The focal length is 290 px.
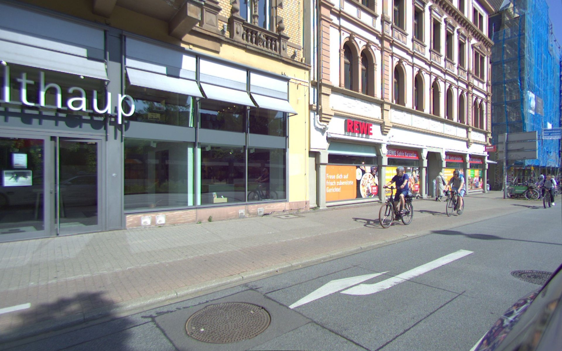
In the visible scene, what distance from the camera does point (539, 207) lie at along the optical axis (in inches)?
575

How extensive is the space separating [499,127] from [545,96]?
24.8 ft

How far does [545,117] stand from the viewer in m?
31.6

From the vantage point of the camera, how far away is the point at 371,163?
1548 centimetres

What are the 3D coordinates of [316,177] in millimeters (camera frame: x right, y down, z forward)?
(1639, 204, 12062)

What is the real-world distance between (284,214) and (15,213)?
922cm

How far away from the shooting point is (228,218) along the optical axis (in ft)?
29.8

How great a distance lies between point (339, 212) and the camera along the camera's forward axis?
10.9m

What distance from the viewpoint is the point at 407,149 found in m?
16.9

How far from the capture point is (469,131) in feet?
74.0

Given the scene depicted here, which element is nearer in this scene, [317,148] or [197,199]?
[197,199]

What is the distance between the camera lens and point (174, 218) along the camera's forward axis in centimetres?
799

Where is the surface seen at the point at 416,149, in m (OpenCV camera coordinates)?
(8.47, -1.33, 17.64)

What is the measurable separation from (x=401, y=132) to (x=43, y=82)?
50.8 feet

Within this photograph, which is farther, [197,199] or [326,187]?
[326,187]

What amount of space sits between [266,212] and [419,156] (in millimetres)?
12209

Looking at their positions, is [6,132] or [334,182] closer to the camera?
[6,132]

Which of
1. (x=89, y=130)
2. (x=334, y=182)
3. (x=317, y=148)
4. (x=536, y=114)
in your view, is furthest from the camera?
(x=536, y=114)

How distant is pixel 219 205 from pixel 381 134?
9.67 m

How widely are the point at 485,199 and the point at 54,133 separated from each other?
21.0m

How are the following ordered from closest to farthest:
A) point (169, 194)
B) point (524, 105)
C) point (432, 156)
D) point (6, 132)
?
point (6, 132) < point (169, 194) < point (432, 156) < point (524, 105)

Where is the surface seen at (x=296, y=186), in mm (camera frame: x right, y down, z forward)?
(728, 538, 11067)

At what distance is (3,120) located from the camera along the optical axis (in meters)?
5.83
